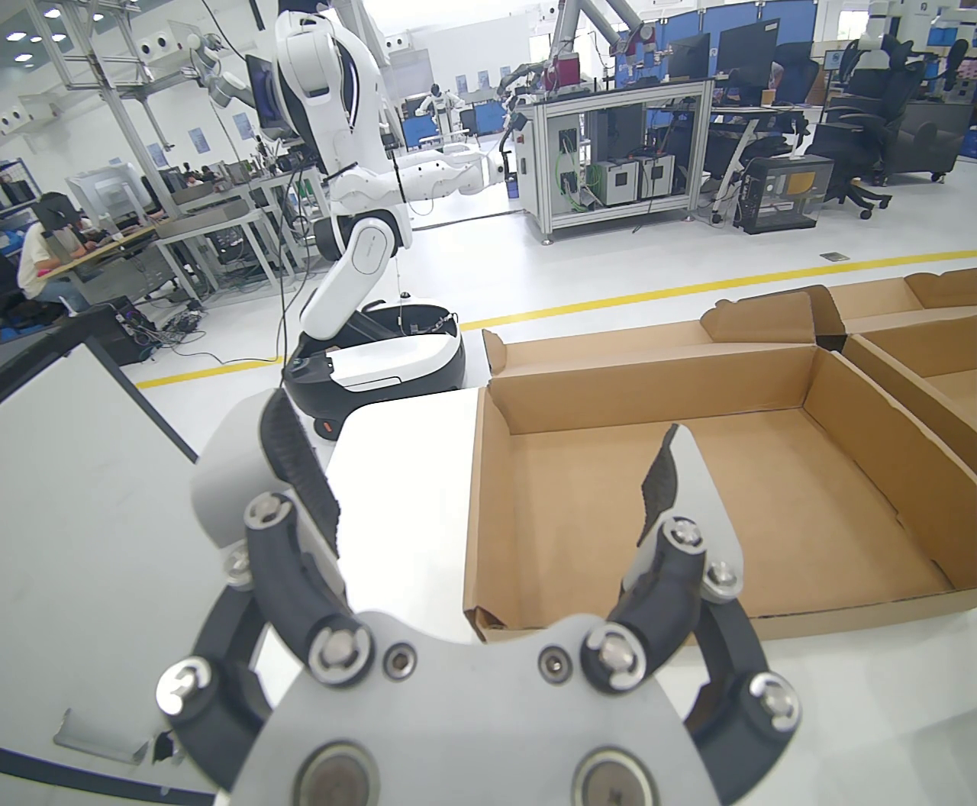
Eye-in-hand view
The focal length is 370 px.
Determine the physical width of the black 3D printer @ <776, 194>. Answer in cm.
~46.8 centimetres
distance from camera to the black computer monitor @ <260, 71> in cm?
~88.9 centimetres
